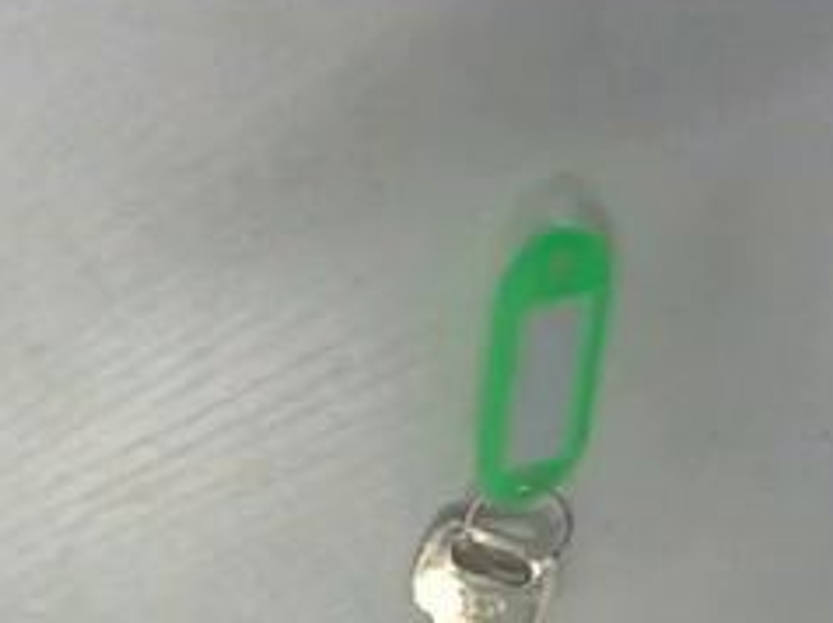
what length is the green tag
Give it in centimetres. 5.1
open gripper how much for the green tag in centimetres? 1.9
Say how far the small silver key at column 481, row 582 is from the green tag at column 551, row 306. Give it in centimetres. 5.2
